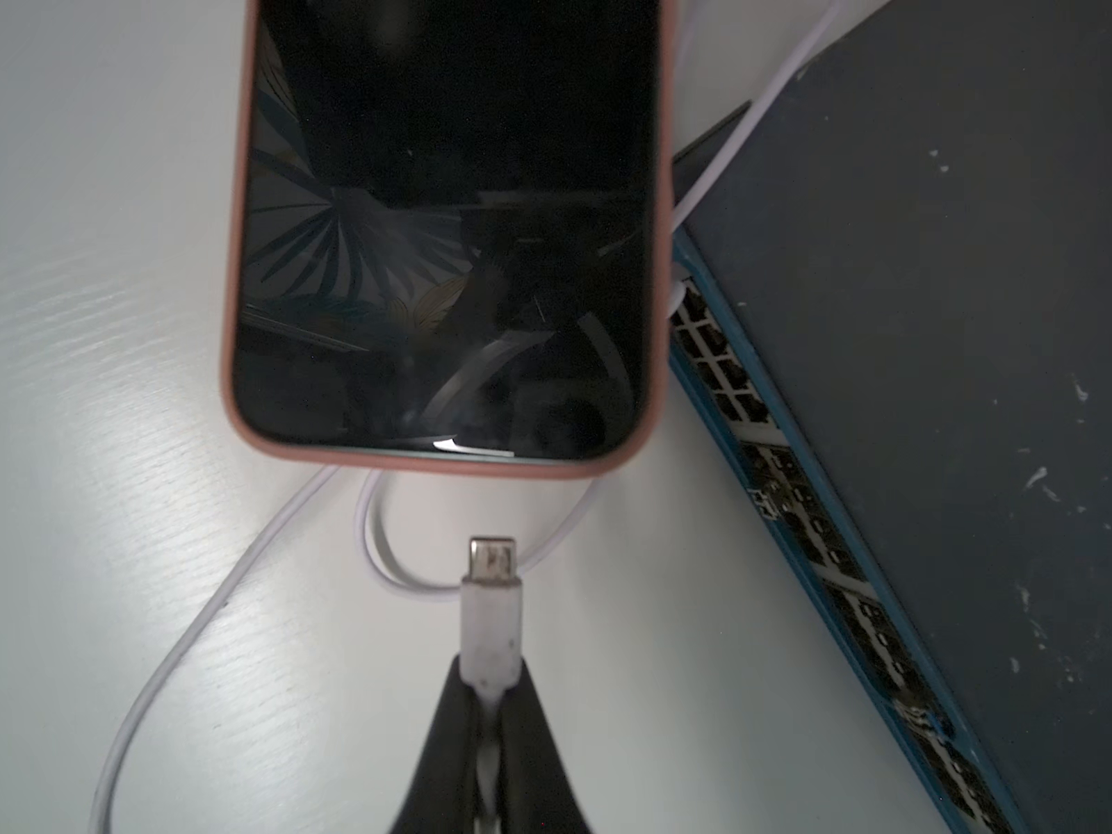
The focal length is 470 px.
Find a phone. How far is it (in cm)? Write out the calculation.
Location: (452, 195)
Edges: (233, 223), (668, 241)
Size in pixels = sqrt((668 - 233)**2 + (241 - 223)**2) = 435 px
Physical size ~ 7.3 cm
Distance = focal length * physical size / size in pixels = 470 * 7.3 / 435 = 7.9 cm
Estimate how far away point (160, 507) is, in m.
0.157
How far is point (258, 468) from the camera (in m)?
0.162
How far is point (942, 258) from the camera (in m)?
0.164
